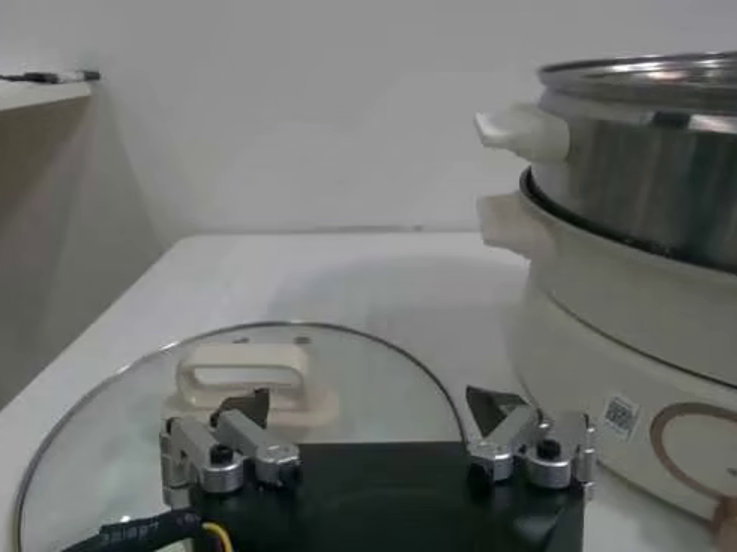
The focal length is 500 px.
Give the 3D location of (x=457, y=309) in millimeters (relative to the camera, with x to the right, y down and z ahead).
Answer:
(87, 34, 496)

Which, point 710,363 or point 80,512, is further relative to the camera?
point 80,512

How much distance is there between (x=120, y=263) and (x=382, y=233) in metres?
0.405

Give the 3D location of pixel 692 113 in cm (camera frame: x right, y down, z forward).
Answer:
(13.2, -6.6, 20.9)

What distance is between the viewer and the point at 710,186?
210mm

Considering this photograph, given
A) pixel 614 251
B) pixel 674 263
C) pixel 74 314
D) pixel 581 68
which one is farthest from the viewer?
pixel 74 314

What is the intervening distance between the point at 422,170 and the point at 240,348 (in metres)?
0.423

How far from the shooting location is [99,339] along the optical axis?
1.493 ft

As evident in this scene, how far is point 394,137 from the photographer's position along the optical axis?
0.644 meters

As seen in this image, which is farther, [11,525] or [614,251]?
[11,525]

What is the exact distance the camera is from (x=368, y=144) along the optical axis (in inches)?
25.61

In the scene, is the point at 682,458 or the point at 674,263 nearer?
the point at 674,263

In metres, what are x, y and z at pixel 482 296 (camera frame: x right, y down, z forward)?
(0.118, 0.021, 0.522)

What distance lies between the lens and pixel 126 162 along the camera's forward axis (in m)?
0.671

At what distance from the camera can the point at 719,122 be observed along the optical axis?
0.664 ft

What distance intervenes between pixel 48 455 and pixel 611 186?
381mm

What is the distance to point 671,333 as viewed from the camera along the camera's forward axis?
244mm

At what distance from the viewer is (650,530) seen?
26.8cm

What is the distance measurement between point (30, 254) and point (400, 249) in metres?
0.576

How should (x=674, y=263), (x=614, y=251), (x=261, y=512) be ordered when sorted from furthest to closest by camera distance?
(x=614, y=251) → (x=674, y=263) → (x=261, y=512)

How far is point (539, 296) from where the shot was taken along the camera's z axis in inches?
12.81

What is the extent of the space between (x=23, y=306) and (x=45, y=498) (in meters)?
0.627

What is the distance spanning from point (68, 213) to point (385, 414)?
0.610 meters
